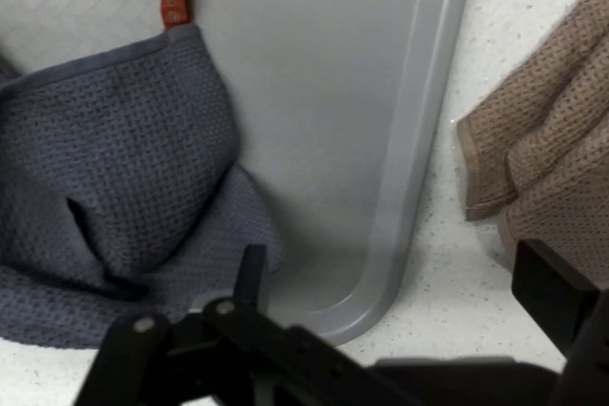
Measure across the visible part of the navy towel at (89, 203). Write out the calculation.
Physical size ≈ 14.3 cm
Edge pixels: (87, 56), (91, 348)
Apparent size = √((91 - 87)² + (348 - 56)²) = 292 px
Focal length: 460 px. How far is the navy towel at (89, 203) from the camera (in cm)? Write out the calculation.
Depth = focal length × physical size / apparent size = 460 × 14.3 / 292 = 22.5 cm
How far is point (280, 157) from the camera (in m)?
0.27
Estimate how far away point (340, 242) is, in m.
0.29
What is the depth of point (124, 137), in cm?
23.0
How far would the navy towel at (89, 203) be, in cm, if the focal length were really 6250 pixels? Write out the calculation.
Depth = focal length × physical size / apparent size = 6250 × 14.3 / 292 = 306.1 cm
